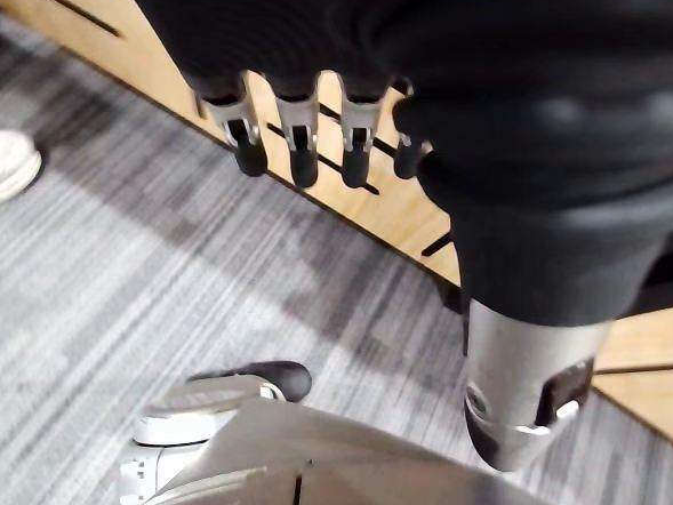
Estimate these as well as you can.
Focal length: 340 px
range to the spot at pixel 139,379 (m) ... 0.526
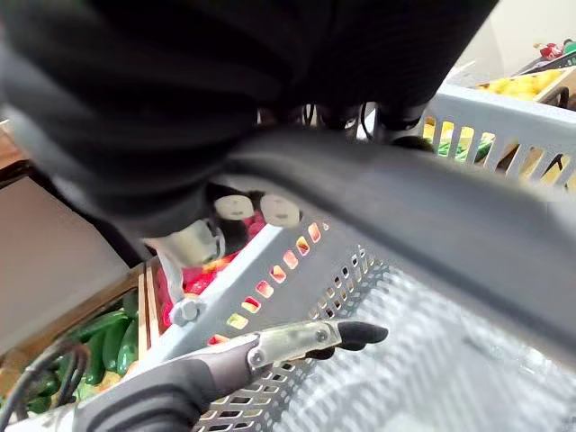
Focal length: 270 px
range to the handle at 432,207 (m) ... 0.054
